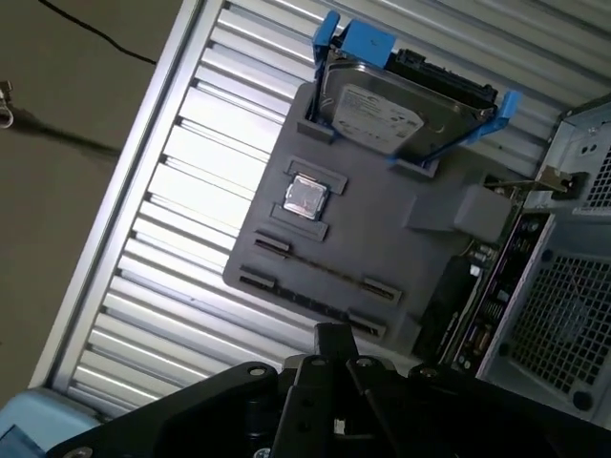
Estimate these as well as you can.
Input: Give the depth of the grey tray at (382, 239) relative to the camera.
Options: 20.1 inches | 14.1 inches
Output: 14.1 inches
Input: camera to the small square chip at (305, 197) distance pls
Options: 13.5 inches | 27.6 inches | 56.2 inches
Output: 13.5 inches
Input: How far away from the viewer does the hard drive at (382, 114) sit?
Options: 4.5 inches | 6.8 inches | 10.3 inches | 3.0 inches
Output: 10.3 inches
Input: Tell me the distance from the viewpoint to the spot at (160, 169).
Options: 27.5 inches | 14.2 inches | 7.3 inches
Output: 14.2 inches
